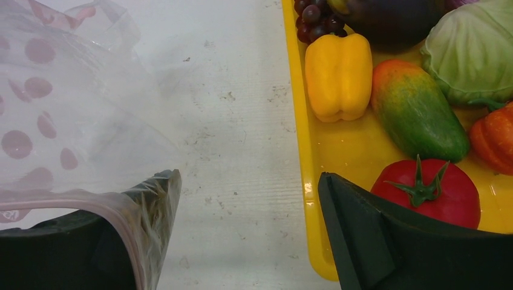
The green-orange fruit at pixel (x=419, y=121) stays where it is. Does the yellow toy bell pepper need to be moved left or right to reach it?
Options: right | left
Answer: right
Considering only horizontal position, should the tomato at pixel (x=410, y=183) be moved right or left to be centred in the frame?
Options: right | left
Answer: left
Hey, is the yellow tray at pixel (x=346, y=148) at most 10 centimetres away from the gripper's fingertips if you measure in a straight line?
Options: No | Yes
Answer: No
